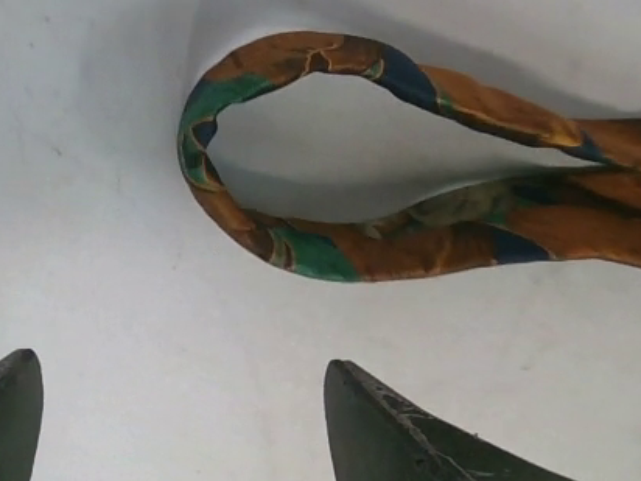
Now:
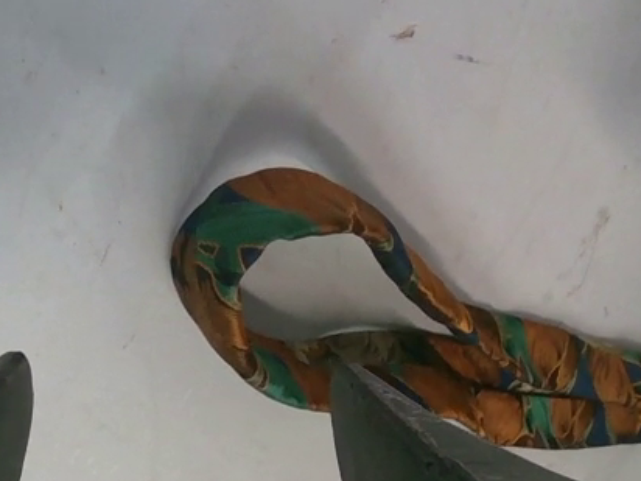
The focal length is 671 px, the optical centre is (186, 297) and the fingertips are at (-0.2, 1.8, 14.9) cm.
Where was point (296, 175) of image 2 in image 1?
[272, 40]
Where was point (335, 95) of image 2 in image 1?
out of view
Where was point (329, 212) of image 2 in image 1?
[284, 61]
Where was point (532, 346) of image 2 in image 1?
out of view
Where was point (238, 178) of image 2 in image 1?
[214, 66]
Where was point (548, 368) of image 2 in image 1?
out of view
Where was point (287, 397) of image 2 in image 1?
[325, 273]
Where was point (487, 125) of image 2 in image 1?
out of view
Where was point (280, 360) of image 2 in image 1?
[326, 238]
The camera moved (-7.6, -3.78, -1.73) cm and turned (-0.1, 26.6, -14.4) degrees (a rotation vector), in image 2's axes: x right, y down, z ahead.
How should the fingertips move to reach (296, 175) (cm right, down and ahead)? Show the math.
In image 1: (272, 40)
Lens distortion: small
With the camera's turn undone = (272, 40) rotated by (0.1, -26.6, 14.4) degrees = (20, 22)
Parallax in x = 20 - 296 = -276 px
Pixels from centre = 20 - 186 = -166 px
Depth = (focal length · move right - pixels from centre · move ahead) / parallax = (671 · (-7.6) - (-166) · (-1.73)) / (-276) = (-5099.6 - 287.18) / (-276) = -5386.78 / (-276) = 19.5 cm
Right of the camera = (x - centre x) · depth / focal length = (296 - 186) · 19.5 / 671 = 3.2 cm
Down from the camera = (y - centre y) · depth / focal length = (175 - 297) · 19.5 / 671 = -3.5 cm
Offset = (right, down, depth) - fingertips = (3.2, -3.5, 19.5) - (-0.2, 1.8, 14.9) = (3.4, -5.3, 4.6) cm
Would closing now pinch that exact spot? no
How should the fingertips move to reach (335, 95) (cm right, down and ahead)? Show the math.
In image 1: out of view, so can't triangulate
Depth ≈ 20.6 cm
Right of the camera = (x - centre x) · depth / focal length = (335 - 186) · 20.6 / 671 = 4.6 cm
Down from the camera = (y - centre y) · depth / focal length = (95 - 297) · 20.6 / 671 = -6.2 cm
Offset = (right, down, depth) - fingertips = (4.6, -6.2, 20.6) - (-0.2, 1.8, 14.9) = (4.8, -8.0, 5.7) cm
Would closing now pinch that exact spot? no
